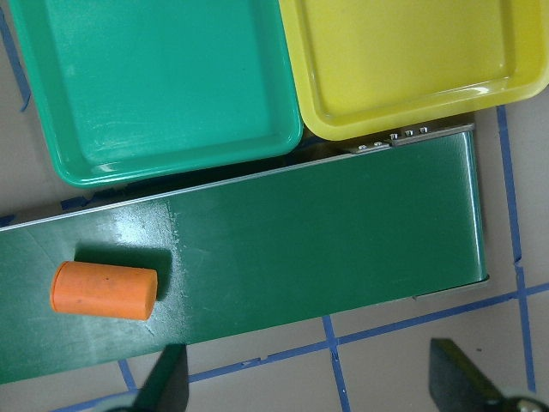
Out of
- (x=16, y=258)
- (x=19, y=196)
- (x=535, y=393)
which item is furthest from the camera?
(x=535, y=393)

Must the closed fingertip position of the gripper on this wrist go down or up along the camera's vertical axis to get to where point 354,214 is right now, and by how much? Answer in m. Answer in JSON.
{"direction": "up", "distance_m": 0.050}

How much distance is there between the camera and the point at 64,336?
388 millimetres

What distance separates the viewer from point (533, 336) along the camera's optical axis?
1.622 feet

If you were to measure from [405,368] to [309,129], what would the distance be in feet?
1.048

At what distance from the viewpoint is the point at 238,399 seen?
48.8 centimetres

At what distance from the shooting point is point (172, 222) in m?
0.370

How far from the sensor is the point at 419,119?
401 mm

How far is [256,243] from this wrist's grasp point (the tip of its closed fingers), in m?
0.220

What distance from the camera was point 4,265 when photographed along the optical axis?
0.369m

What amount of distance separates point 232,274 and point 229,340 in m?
0.129

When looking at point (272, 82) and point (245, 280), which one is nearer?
point (245, 280)

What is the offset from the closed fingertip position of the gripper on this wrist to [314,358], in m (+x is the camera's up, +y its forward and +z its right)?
(-0.126, 0.322, 0.034)

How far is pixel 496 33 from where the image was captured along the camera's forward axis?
41.5 cm

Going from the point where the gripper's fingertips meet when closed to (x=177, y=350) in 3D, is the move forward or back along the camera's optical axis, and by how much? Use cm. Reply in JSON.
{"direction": "back", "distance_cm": 2.2}

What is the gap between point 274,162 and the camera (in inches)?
16.97

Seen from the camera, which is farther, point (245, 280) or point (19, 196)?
point (19, 196)

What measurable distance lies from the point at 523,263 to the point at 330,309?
0.256 m

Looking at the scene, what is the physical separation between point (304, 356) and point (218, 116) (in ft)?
0.978

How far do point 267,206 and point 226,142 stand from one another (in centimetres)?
9.5

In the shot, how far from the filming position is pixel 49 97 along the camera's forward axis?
388mm

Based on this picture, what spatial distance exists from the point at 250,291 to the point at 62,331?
0.614 feet

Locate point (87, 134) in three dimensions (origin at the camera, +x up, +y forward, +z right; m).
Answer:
(0.074, 0.410, -0.195)

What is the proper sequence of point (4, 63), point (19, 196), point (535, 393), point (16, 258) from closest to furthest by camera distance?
point (16, 258), point (4, 63), point (19, 196), point (535, 393)

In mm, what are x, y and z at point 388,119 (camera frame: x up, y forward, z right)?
(86, 400, 112)

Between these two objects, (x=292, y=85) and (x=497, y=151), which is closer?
(x=292, y=85)

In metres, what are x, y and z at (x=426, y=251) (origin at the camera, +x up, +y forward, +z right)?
(-0.044, 0.386, 0.146)
